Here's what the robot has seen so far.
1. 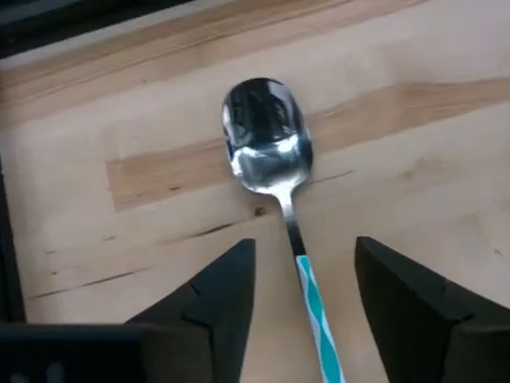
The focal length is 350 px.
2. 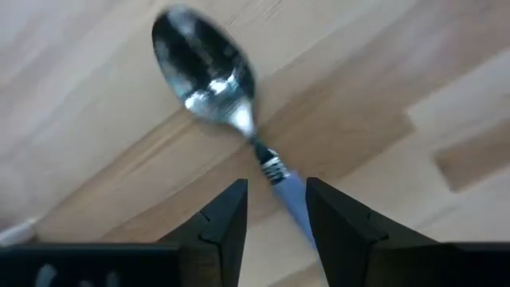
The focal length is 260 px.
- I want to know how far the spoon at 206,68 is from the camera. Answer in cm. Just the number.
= 11.1
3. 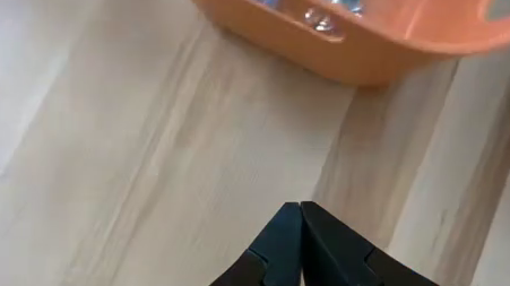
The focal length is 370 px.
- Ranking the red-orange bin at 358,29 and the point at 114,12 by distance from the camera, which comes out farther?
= point at 114,12
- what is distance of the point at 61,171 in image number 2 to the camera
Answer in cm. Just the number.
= 14.3
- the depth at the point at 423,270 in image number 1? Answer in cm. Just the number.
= 7.8
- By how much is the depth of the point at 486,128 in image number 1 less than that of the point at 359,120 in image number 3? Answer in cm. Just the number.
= 3.3
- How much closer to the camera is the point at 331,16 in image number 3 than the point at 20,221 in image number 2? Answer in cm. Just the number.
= 4.2
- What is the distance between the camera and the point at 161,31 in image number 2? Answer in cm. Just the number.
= 10.9
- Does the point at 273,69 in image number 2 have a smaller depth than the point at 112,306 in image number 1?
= yes
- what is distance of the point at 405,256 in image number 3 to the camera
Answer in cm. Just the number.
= 17.2
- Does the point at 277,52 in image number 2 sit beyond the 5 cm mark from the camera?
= yes
